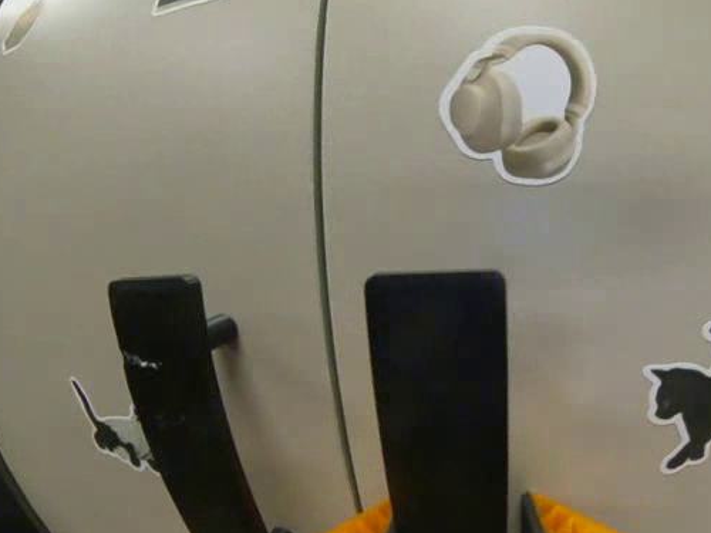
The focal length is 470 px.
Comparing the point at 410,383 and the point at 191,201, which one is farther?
the point at 191,201

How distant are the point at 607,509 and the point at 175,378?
146 millimetres

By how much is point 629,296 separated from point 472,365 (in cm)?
5.8

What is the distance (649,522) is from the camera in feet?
0.375

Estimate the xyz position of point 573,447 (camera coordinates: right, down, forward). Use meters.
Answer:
(0.066, 0.065, 0.120)

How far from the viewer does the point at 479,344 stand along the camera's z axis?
9.1 centimetres

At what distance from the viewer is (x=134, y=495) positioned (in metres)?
0.188

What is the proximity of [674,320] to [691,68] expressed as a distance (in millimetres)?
91

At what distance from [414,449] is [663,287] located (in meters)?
0.087

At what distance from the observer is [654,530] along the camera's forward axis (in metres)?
0.114

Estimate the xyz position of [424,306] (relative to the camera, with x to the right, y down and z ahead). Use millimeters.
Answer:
(14, 9, 94)

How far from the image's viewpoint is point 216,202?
0.514 feet

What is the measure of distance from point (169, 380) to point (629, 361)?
128mm

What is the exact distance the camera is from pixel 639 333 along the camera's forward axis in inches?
4.39

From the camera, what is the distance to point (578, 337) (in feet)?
0.384

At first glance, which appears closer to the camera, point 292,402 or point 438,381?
point 438,381

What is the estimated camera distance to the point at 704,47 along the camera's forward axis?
0.096 m

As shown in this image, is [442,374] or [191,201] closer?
[442,374]

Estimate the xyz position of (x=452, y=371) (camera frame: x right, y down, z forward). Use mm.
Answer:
(20, 26, 93)

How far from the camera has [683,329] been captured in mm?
107

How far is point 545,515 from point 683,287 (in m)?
0.086
